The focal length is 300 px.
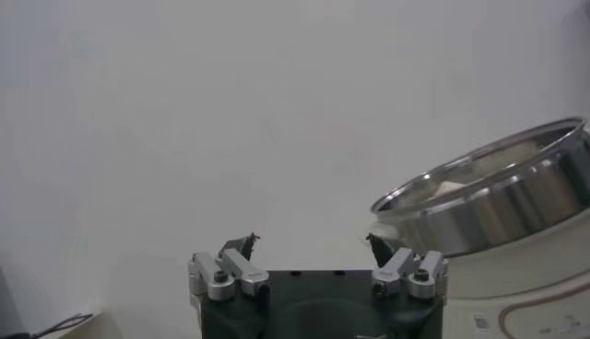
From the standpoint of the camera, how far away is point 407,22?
807 mm

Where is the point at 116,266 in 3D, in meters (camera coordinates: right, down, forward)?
(-0.403, 0.215, 0.674)

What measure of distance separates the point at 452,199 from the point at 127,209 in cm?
65.8

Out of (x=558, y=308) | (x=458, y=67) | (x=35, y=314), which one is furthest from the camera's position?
(x=458, y=67)

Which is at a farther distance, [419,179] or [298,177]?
[298,177]

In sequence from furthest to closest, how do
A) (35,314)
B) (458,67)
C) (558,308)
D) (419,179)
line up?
1. (458,67)
2. (35,314)
3. (419,179)
4. (558,308)

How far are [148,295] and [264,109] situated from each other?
502mm

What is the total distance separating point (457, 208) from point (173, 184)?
589 mm

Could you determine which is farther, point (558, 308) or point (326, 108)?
point (326, 108)

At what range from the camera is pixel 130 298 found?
0.672 meters

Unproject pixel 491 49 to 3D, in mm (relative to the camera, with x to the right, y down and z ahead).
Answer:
(544, -338, 836)

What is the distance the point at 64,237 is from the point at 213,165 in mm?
362

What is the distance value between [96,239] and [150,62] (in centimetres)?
42.4

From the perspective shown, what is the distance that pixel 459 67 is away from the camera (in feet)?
2.673

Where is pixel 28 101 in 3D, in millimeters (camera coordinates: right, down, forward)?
(-595, -153, 665)

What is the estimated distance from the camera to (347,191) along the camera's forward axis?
743mm

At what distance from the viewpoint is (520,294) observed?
31.8 centimetres

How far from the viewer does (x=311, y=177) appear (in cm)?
73.7

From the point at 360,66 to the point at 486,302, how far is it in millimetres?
608

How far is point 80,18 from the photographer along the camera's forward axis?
68.6cm

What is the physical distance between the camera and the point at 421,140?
2.549 feet

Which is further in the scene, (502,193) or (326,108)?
(326,108)

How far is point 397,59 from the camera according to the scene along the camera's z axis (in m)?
0.793
